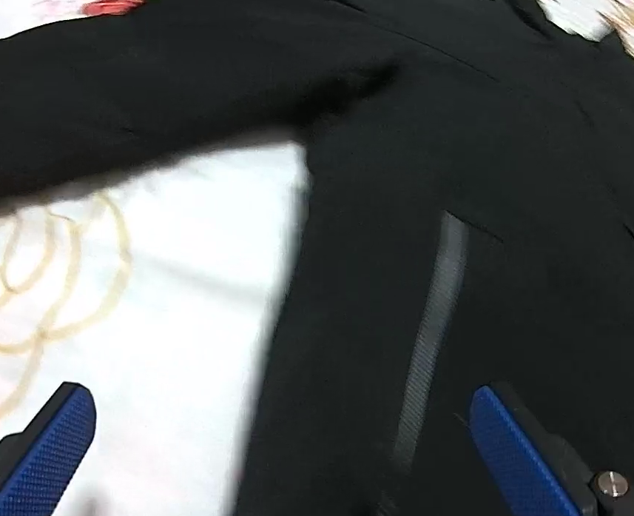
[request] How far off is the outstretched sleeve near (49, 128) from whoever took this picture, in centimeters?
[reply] Maybe 22.5 centimeters.
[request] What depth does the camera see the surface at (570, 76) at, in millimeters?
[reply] 380 millimeters from the camera.
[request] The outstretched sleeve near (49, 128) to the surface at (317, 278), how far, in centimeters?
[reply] Around 17.9 centimeters.
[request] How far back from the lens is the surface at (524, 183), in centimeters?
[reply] That's 25.9 centimeters.
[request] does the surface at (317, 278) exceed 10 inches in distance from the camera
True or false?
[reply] false
